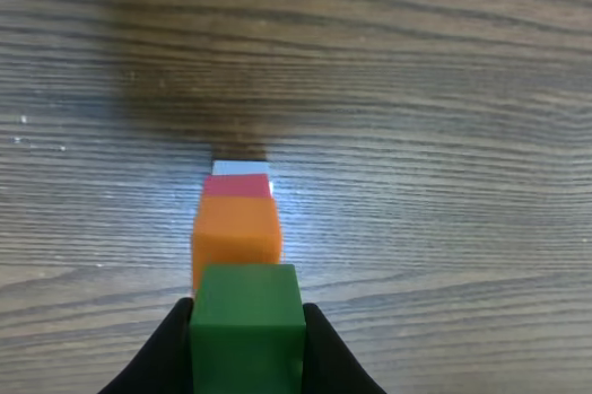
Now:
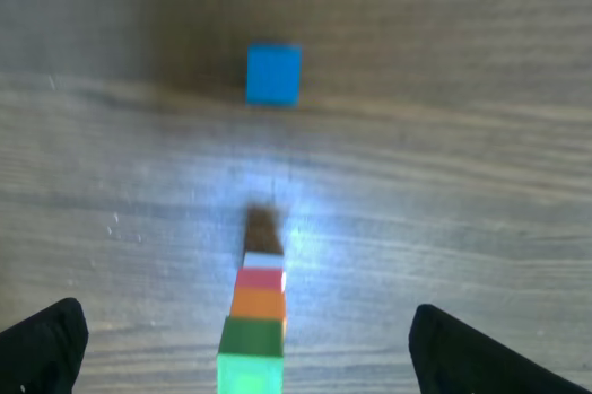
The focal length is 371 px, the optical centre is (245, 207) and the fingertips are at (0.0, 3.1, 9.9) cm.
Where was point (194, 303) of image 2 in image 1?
[152, 234]
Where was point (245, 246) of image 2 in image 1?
[213, 156]
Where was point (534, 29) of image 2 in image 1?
out of view
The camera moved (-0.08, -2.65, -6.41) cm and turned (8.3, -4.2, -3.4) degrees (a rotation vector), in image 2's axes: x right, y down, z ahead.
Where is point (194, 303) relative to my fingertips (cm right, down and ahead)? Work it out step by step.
Match in image 1: (152, 234)
Lens distortion: small
Without the rotation = (152, 234) rotated by (-8.3, 4.2, 3.4) degrees = (176, 283)
Disparity in y = 283 − 303 = -20 px
Pixels from centre = 283 − 207 = 76 px
Depth = (focal length × move down − pixels from centre × move ahead) ÷ disparity = (371 × (-2.65) − 76 × (-6.41)) ÷ (-20) = (-983.15 − (-487.16)) ÷ (-20) = -495.99 ÷ (-20) = 24.8 cm
Right of the camera = (x − centre x) × depth ÷ focal length = (194 − 245) × 24.8 ÷ 371 = -3.4 cm
Down from the camera = (y − centre y) × depth ÷ focal length = (303 − 207) × 24.8 ÷ 371 = 6.4 cm
From the fingertips = (right, down, depth) − fingertips = (-3.4, 6.4, 24.8) − (0.0, 3.1, 9.9) = (-3.4, 3.3, 14.9) cm
Between the fingers? no
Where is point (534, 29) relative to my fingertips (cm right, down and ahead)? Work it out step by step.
Match in image 1: out of view, so can't triangulate
Depth by eye ≈ 19.7 cm
Right of the camera ≈ 15.5 cm
Down from the camera ≈ -9.5 cm
From the fingertips = (right, down, depth) − fingertips = (15.5, -9.5, 19.7) − (0.0, 3.1, 9.9) = (15.5, -12.6, 9.8) cm
Between the fingers? no
